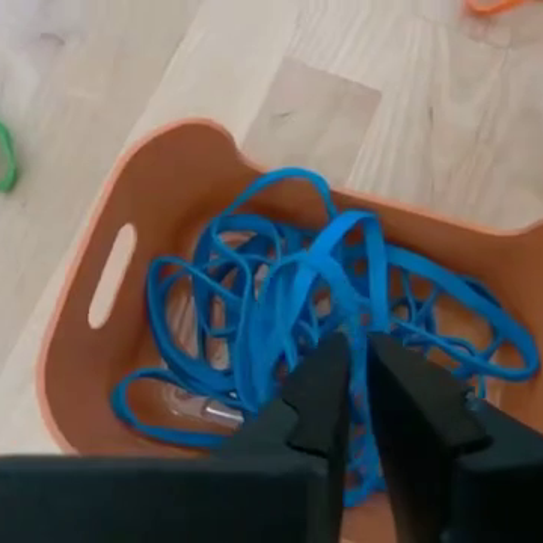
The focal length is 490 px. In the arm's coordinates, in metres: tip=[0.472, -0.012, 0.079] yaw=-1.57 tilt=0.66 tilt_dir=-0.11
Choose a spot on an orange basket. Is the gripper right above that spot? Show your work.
Orange basket: at (125, 196)
Spot straight below the gripper: (320, 390)
Error right in the picture: about -0.062 m
Error up in the picture: about 0.052 m
Picture right, in the arm's axes = (cos(yaw), sin(yaw)) = (cos(-1.57), sin(-1.57)) = (0.001, -1.000)
Picture up, in the arm's axes = (-sin(yaw), cos(yaw)) = (1.000, 0.001)
Move = error right * picture right + error up * picture up = -0.062 * (0.001, -1.000) + 0.052 * (1.000, 0.001) = (0.052, 0.062) m
Target = tip + move = (0.472, -0.012) + (0.052, 0.062) = (0.524, 0.050) m
Distance to move = sqrt(0.052^2 + 0.062^2) = 0.081 m
Lined up (within 0.02 m)? 0.081 >= 0.02, so no
